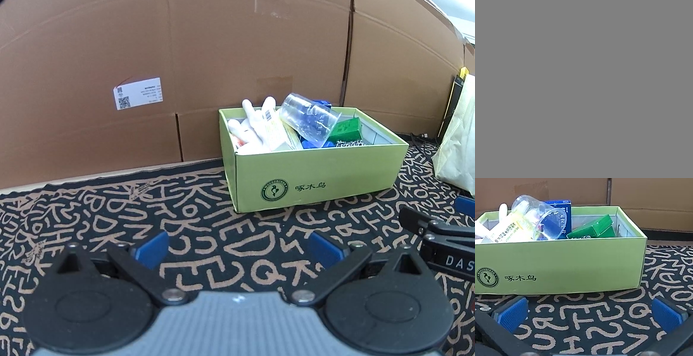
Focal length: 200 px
**Find the distance between the light green cardboard box at 564,268 and the camera. Use a full sentence.**
The light green cardboard box at 564,268 is at a depth of 0.275 m.

**I'd like the distance from the camera to the yellow-white carton at 510,229. Use a full sentence.**
The yellow-white carton at 510,229 is at a depth of 0.321 m.

**How far away from the viewer does the surface at 642,346 sit? Use a full sentence.**
The distance from the camera to the surface at 642,346 comes out to 0.224 m.

**Depth to the surface at 637,320, please. Use a full sentence.**
Measured from the camera, the surface at 637,320 is 0.263 m away.

